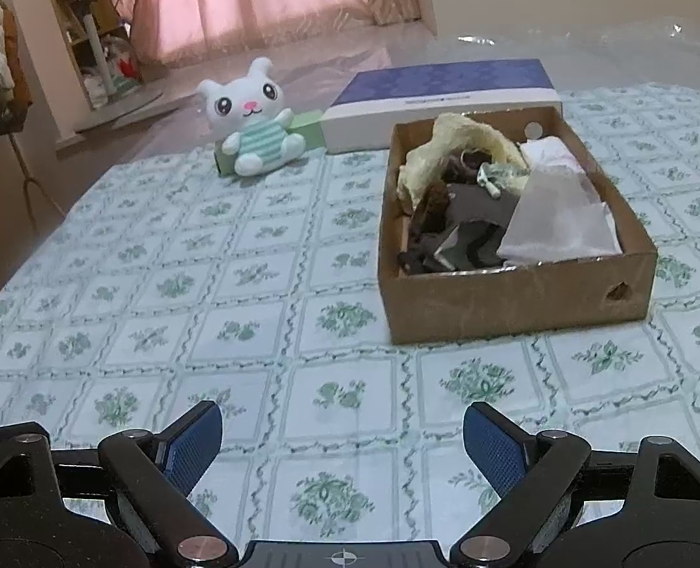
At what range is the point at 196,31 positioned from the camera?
2054 mm

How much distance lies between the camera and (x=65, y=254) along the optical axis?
648 millimetres

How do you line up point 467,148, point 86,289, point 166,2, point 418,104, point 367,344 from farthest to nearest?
1. point 166,2
2. point 418,104
3. point 86,289
4. point 467,148
5. point 367,344

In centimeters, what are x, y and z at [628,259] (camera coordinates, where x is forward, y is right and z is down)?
(30.6, 20.0, -1.9)

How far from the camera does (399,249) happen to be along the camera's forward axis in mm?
473

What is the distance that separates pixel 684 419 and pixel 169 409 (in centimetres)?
38.8

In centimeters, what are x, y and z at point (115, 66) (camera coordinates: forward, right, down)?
(192.0, -110.1, -103.6)

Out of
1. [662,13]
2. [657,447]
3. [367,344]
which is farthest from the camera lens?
[662,13]

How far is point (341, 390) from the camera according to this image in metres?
0.353

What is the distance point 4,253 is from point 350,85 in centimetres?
140.8

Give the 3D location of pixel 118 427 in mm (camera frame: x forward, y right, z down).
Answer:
(359, -194, 120)

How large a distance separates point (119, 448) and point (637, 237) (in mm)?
380

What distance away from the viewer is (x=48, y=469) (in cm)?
6.8

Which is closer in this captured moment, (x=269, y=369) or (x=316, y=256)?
(x=269, y=369)

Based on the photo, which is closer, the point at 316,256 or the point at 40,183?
the point at 316,256

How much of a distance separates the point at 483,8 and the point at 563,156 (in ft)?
3.532

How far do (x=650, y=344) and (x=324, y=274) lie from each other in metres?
0.306

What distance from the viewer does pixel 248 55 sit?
6.484 ft

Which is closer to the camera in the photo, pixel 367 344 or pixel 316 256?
pixel 367 344

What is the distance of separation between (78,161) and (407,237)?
1676 millimetres

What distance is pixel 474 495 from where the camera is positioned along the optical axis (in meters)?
0.262

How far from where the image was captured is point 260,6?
1946mm

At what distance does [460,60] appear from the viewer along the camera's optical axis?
107.1 cm
